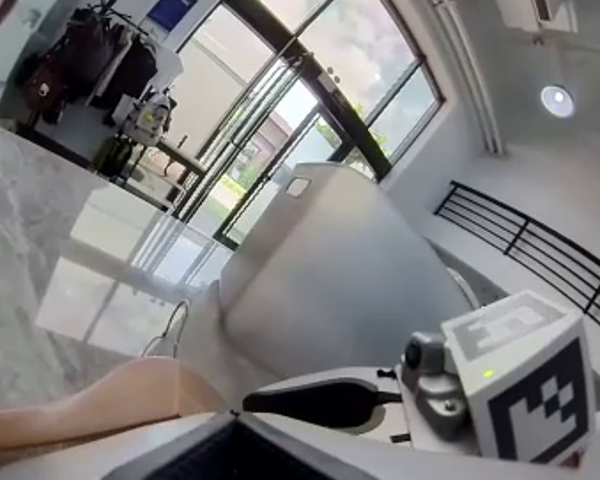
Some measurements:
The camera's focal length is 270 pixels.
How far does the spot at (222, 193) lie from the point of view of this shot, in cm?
Looks like 361.2 cm.
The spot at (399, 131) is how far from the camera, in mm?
The depth is 4594 mm.
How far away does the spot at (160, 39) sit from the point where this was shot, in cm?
Maybe 220.4 cm.
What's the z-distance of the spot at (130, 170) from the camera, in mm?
Looks like 2496 mm.
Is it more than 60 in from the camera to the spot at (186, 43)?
Yes
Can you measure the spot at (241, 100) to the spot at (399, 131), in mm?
My estimate is 2782 mm.
